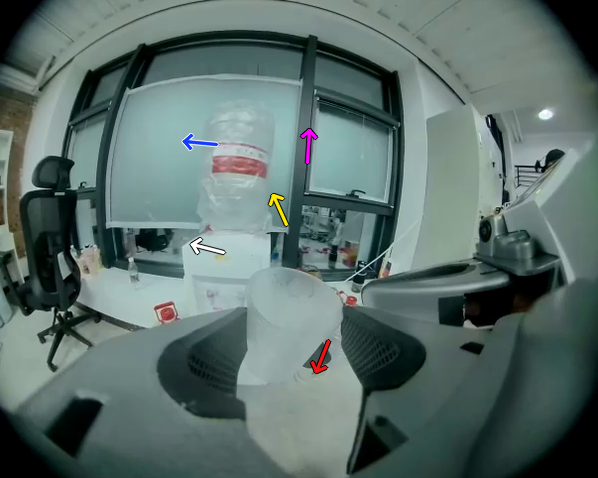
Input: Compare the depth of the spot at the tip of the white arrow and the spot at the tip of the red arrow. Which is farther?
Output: The spot at the tip of the red arrow.
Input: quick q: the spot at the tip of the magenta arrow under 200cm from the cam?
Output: Yes.
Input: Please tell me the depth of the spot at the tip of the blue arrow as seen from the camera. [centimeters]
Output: ~78.8cm.
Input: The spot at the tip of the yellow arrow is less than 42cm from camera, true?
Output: No.
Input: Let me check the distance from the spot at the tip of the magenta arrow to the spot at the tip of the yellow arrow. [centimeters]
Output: ~53.8cm.
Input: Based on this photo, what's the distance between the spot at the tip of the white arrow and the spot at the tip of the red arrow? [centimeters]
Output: ~72.0cm.
